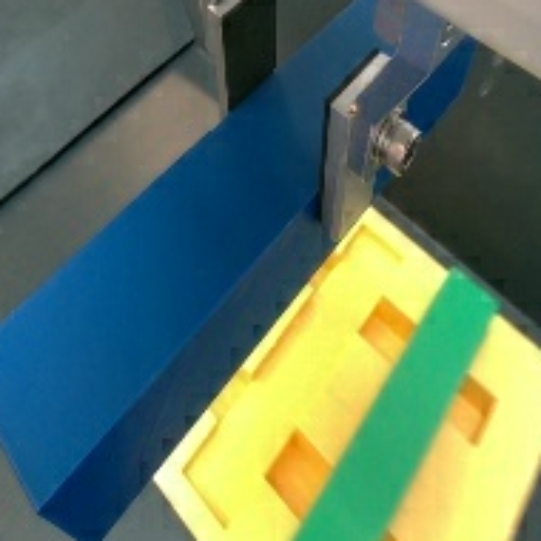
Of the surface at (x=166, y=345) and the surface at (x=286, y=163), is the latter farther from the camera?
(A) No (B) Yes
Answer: (B) Yes
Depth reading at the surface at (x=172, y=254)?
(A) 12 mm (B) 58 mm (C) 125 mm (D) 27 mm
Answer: (C) 125 mm
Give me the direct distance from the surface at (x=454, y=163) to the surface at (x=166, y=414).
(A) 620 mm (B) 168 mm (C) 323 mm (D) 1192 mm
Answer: (C) 323 mm
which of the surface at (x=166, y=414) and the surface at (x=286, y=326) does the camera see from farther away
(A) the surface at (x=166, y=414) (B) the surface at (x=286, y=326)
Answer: (B) the surface at (x=286, y=326)
